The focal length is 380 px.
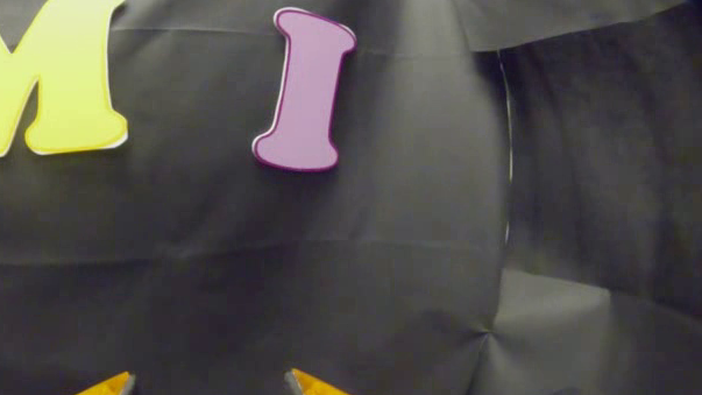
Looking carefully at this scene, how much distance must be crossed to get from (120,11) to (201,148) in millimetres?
265

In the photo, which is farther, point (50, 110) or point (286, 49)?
point (286, 49)

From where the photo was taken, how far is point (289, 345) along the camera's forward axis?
22.05 inches

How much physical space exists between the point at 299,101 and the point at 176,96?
174mm

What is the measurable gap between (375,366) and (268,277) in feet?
0.877

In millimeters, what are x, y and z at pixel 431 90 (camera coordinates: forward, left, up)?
(590, -144, 199)

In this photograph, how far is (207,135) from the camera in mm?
474

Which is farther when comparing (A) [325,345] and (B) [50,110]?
(A) [325,345]

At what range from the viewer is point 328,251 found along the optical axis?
1.868 ft

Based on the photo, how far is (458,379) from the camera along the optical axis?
0.569 m

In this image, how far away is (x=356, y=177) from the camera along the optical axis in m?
0.576

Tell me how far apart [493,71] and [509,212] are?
0.274 metres

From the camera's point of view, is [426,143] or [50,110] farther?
[426,143]

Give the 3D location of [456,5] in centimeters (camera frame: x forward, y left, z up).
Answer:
(57.7, -23.2, 39.4)

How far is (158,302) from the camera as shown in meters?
0.465

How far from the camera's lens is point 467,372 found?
0.569m

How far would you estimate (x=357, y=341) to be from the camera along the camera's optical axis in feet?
1.922
